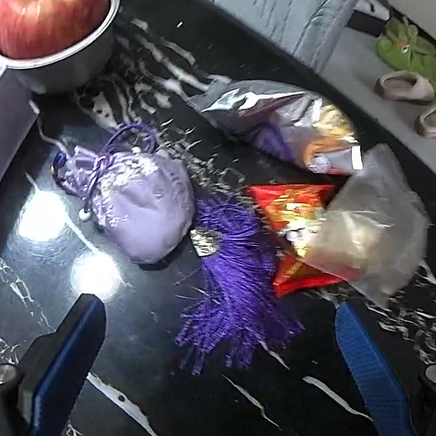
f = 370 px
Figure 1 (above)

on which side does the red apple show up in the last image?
left
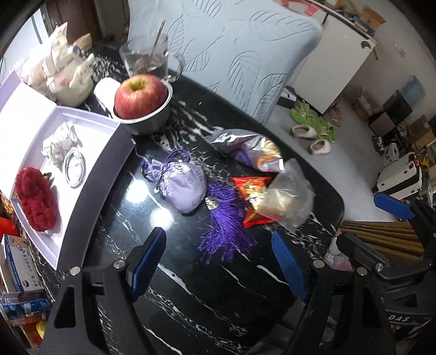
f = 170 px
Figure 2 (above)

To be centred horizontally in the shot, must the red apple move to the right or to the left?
right
